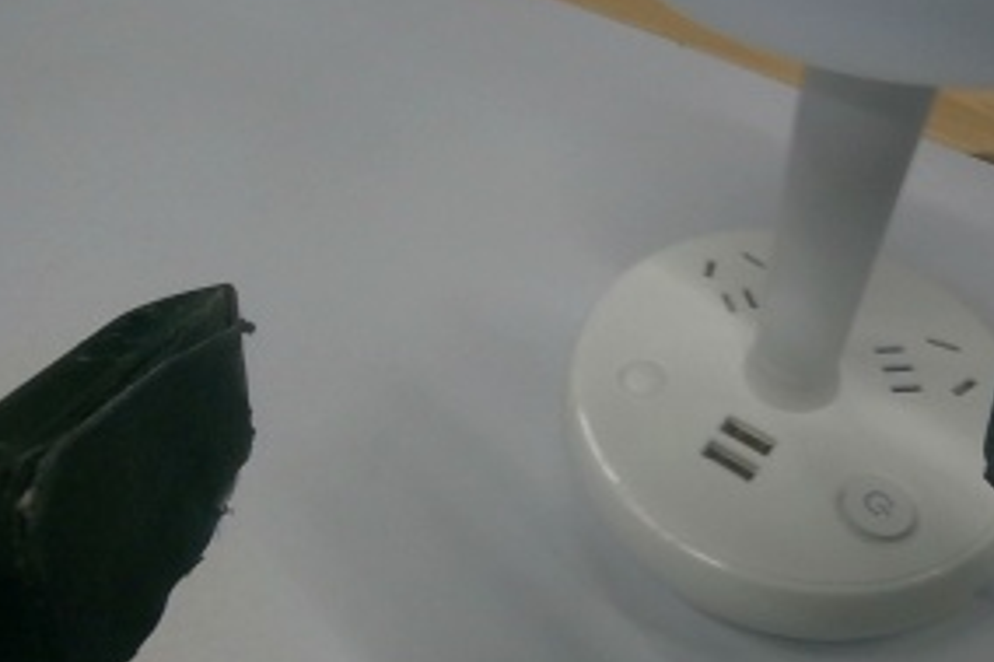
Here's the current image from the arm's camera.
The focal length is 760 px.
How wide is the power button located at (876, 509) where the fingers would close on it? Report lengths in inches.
0.7 in
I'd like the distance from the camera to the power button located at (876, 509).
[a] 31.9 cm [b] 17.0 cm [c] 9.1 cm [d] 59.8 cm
b
